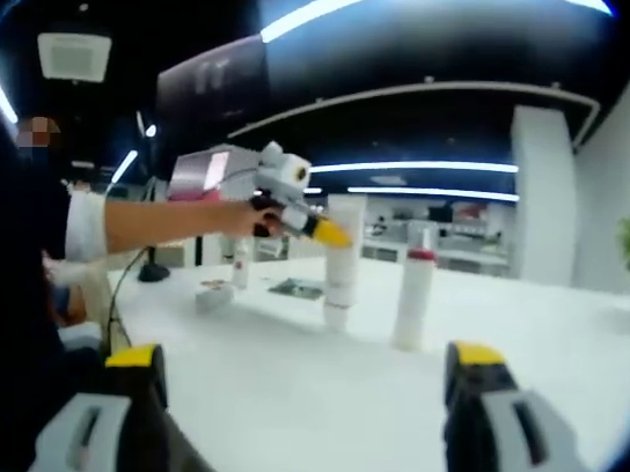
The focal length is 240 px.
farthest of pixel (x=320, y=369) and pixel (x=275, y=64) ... Pixel (x=275, y=64).
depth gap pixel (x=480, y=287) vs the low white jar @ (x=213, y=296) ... 0.31 metres.
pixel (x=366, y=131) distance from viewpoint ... 3.96 metres.
